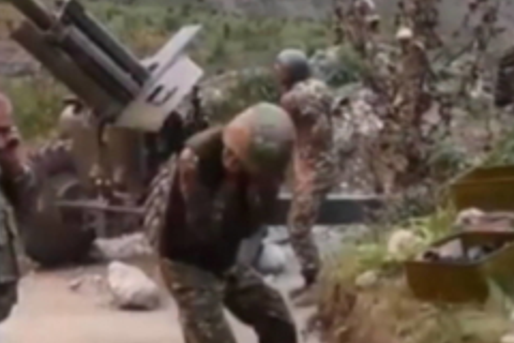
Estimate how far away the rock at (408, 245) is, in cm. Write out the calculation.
Edge pixels: (386, 243), (430, 243)
True size ≈ 18.2 cm
Size in pixels = 430 − 386 = 44 px
Focal length ≈ 1910 px
Depth = focal length × true size / size in pixels = 1910 × 18.2 / 44 = 790.0 cm
